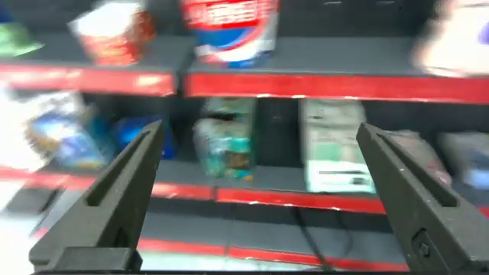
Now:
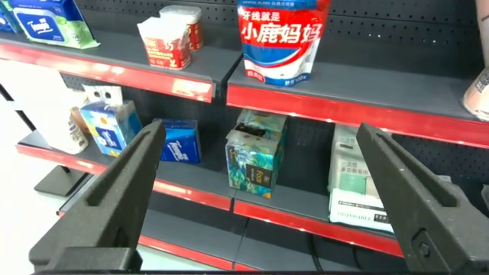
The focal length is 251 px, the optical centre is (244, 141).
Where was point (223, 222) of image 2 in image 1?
[209, 211]
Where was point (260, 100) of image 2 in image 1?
[224, 85]
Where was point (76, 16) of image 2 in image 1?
[5, 18]
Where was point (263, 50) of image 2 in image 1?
[218, 33]
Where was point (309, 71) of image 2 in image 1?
[270, 48]
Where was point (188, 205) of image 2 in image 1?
[172, 200]
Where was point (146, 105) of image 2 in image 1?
[108, 105]
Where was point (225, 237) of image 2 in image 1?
[214, 225]
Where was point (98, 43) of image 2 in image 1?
[37, 46]
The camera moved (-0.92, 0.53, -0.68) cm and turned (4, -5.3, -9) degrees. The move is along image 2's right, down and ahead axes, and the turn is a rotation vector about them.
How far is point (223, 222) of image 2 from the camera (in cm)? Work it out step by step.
Same point in image 1: (209, 211)
Lens distortion: small
Corrected for the turn = (209, 211) rotated by (-4, 5.3, 9) degrees = (220, 225)
Shift in x = 220 - 223 = -3 px, too small to triangulate
Depth: about 102.6 cm
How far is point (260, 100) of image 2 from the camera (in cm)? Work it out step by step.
Same point in image 1: (224, 85)
Lens distortion: small
Corrected for the turn = (224, 85) rotated by (-4, 5.3, 9) degrees = (255, 103)
Shift in x = 255 - 260 = -5 px, too small to triangulate
Depth: about 46.3 cm
